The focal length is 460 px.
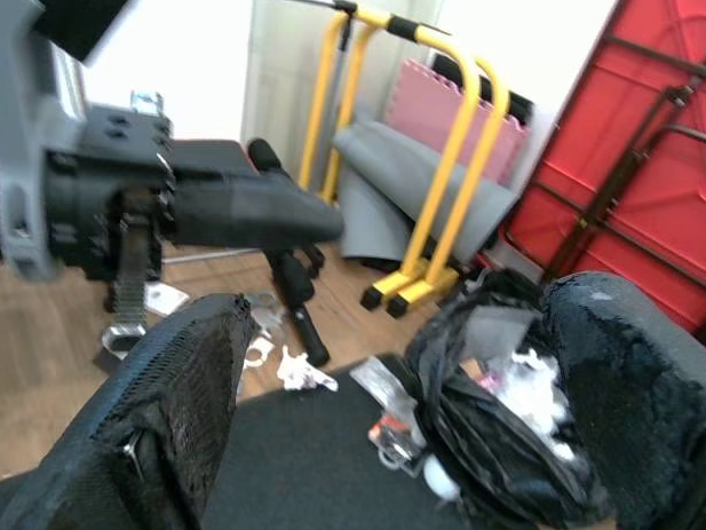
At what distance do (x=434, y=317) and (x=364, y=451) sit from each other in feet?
1.10

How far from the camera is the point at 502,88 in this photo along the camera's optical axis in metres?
1.12

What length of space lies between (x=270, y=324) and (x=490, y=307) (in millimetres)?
571

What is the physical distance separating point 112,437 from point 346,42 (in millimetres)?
1285

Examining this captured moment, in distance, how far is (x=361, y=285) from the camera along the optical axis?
146.6 cm

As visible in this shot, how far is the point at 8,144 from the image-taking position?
0.415ft

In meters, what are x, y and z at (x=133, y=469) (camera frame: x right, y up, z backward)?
(-0.029, -0.027, -0.061)

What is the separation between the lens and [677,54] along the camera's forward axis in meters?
1.03

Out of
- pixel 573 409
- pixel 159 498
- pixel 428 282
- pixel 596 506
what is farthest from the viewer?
pixel 428 282

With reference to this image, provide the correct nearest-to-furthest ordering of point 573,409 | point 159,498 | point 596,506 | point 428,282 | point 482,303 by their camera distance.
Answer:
point 159,498 → point 573,409 → point 596,506 → point 482,303 → point 428,282

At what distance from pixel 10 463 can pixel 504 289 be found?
1103 millimetres

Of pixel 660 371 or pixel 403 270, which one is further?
pixel 403 270

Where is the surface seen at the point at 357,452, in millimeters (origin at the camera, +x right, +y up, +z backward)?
(10, -413, -1024)

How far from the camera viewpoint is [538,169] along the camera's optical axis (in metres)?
1.34

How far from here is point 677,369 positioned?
65 millimetres

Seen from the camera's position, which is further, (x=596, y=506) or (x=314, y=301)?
(x=314, y=301)

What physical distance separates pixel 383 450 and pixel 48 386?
2.423 feet

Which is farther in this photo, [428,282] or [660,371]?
[428,282]

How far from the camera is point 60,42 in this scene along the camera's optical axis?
12.7 centimetres

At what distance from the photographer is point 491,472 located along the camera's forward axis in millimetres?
920

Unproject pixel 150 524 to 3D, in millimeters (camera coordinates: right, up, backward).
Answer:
(-29, -37, -65)

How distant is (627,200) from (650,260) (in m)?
0.16

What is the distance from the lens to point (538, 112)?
1357 millimetres
